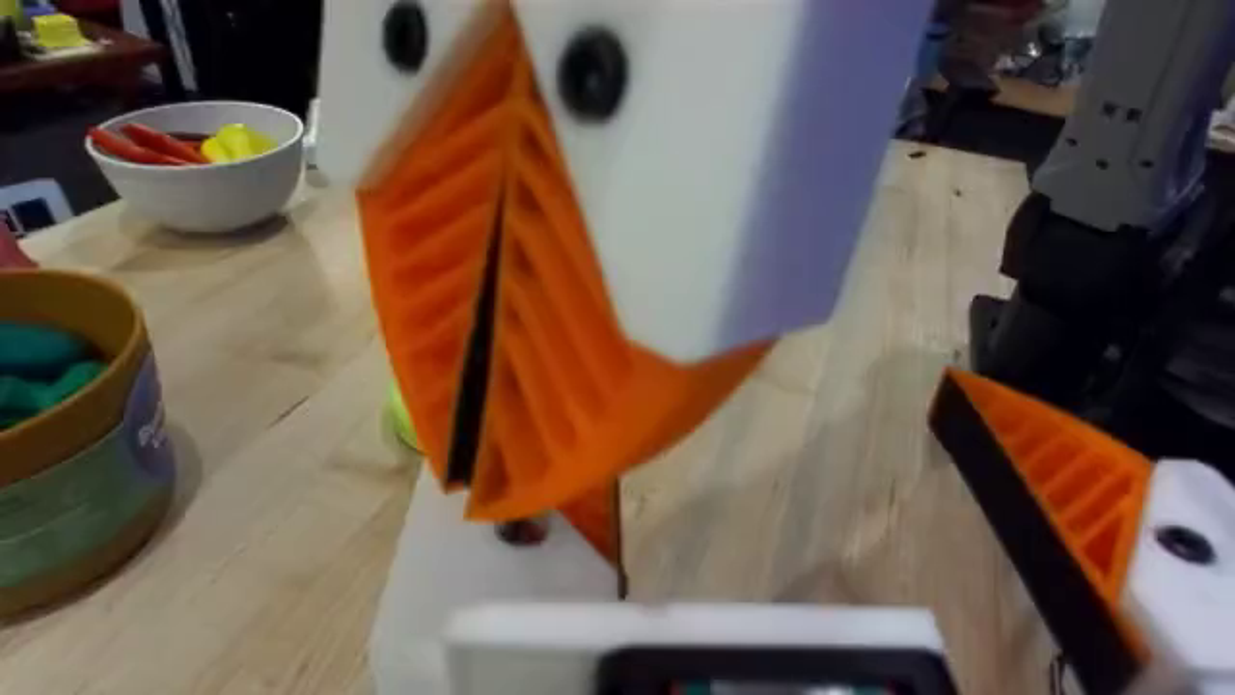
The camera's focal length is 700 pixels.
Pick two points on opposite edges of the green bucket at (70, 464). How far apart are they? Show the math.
Real size ≈ 14.4 cm
Edges: (87, 275), (87, 585)
Size in pixels = 585 − 275 = 310 px
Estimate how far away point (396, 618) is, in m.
0.113
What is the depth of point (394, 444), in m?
0.395
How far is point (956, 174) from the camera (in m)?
0.806
